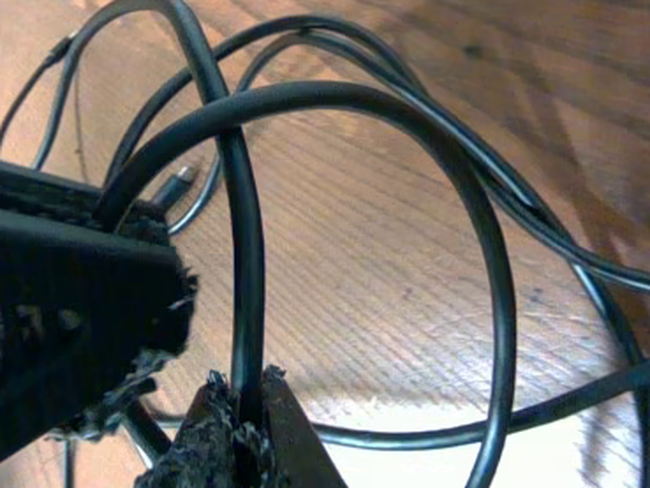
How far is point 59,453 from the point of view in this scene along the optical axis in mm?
322

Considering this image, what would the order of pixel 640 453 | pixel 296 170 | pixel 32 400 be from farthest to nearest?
pixel 296 170, pixel 640 453, pixel 32 400

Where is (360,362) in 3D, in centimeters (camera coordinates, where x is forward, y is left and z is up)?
(19.9, -1.1, -4.0)

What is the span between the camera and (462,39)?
0.621 feet

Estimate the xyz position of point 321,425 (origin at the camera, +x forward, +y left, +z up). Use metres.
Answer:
(0.205, 0.002, -0.063)

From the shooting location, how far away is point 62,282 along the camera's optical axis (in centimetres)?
6.8

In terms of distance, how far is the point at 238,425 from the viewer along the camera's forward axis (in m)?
0.082

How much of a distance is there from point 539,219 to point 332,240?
0.073 meters

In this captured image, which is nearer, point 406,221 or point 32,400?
point 32,400

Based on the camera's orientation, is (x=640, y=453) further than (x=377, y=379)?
No

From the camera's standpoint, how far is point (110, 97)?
0.332 meters

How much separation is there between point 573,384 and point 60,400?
13.1 cm

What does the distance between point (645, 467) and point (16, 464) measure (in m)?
0.361

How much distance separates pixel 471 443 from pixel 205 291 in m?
0.129

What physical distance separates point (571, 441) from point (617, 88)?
0.298 feet

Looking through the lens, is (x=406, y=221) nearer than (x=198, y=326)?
Yes

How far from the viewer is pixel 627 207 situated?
0.156m

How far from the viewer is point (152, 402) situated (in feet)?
0.883

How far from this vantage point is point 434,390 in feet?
0.597

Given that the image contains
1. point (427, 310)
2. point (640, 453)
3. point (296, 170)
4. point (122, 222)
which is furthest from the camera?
point (296, 170)

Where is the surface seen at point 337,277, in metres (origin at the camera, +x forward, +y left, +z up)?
(0.209, -0.004, -0.012)

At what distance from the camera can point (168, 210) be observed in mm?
277
